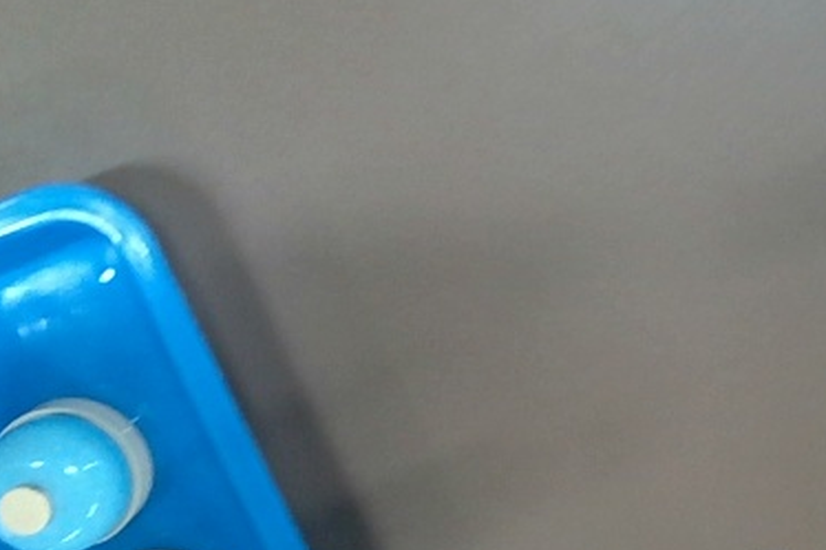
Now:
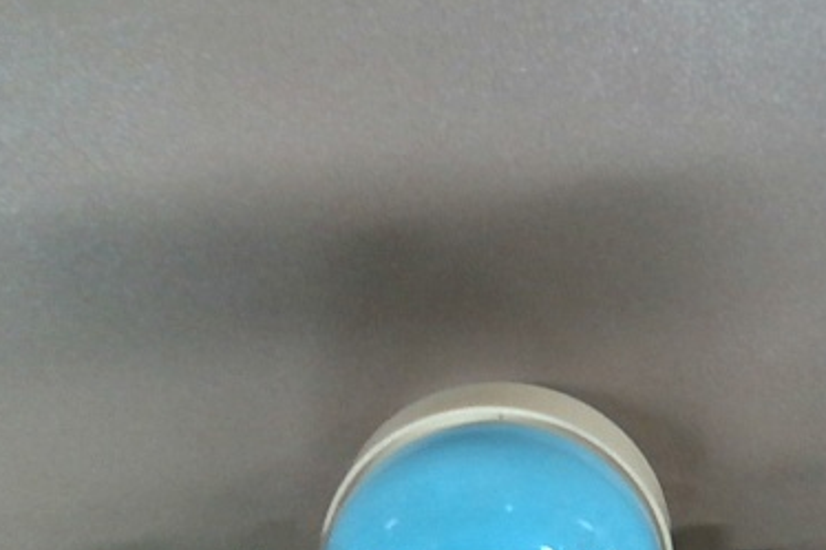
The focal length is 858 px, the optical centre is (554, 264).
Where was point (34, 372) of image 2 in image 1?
[722, 220]
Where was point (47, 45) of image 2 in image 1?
[713, 75]
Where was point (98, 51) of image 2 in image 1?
[735, 73]
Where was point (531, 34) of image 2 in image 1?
out of view
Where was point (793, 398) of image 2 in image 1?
out of view
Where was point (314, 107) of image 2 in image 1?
out of view
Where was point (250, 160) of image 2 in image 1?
[805, 102]
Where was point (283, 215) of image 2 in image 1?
[822, 122]
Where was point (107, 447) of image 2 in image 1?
[758, 245]
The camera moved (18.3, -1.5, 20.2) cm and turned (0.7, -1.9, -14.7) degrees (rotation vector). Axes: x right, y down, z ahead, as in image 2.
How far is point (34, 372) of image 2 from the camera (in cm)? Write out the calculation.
Match in image 1: (722, 220)
Lens distortion: small
Corrected for the turn = (722, 220) rotated by (-0.7, 1.9, 14.7) degrees = (756, 278)
Shift in x = 756 − 34 = 722 px
Pixels from centre = 756 − 554 = 202 px
Depth = (focal length × move right − pixels from centre × move ahead) / shift = (858 × 18.3 − 202 × 20.2) / 722 = (15701.4 − 4080.4) / 722 = 11621 / 722 = 16.1 cm
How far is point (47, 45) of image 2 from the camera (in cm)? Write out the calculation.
Match in image 1: (713, 75)
Lens distortion: small
Corrected for the turn = (713, 75) rotated by (-0.7, 1.9, 14.7) degrees = (784, 135)
Shift in x = 784 − 47 = 737 px
Pixels from centre = 784 − 554 = 230 px
Depth = (focal length × move right − pixels from centre × move ahead) / shift = (858 × 18.3 − 230 × 20.2) / 737 = (15701.4 − 4646) / 737 = 11055.4 / 737 = 15.0 cm
